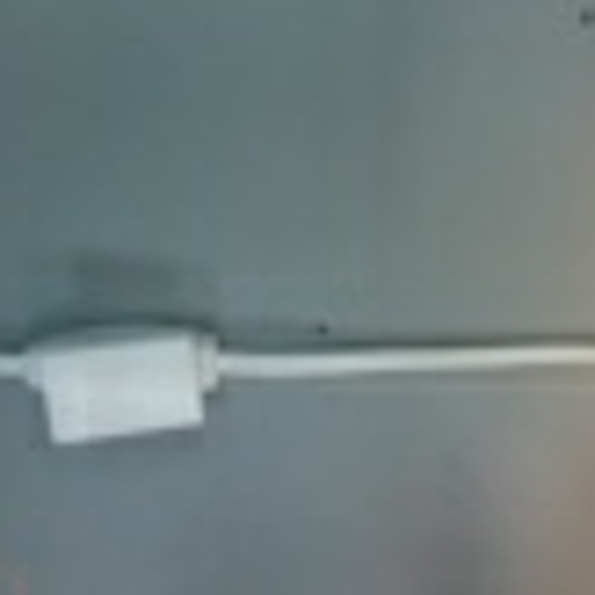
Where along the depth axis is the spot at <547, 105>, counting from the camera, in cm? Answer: 31.3 centimetres
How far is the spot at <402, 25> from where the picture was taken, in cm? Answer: 30.9 centimetres
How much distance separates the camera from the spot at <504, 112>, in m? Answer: 0.315 metres
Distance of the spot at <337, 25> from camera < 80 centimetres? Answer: Yes
